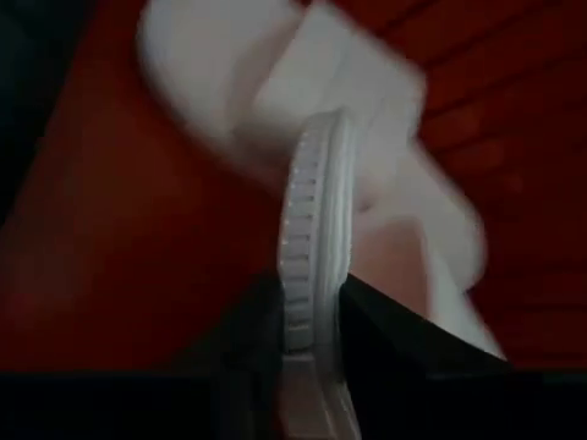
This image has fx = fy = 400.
The z-distance from the camera to the spot at pixel (239, 126) is 7 inches.
The depth of the spot at pixel (511, 95) exceeds that of the spot at pixel (82, 248) by 3 inches.
The range from the camera to the spot at pixel (323, 313) is 4 inches.
The depth of the spot at pixel (506, 232) is 12 inches.
The camera sees the spot at pixel (552, 282) at a depth of 11 inches.
